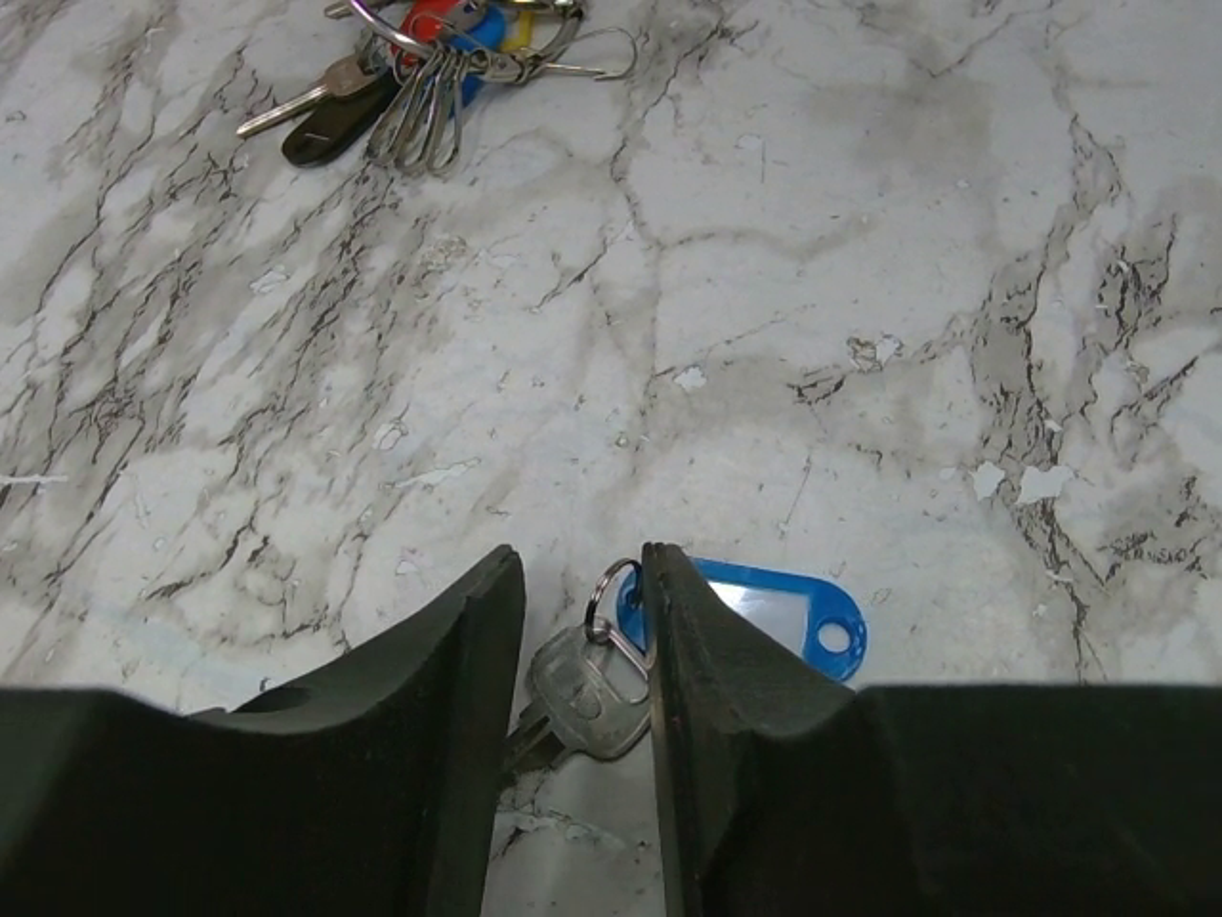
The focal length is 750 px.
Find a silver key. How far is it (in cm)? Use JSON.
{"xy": [579, 711], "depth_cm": 14.1}
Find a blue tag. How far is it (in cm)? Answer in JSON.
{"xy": [791, 606], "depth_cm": 14.5}
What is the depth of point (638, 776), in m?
0.137
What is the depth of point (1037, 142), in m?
0.199
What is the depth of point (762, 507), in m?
0.159
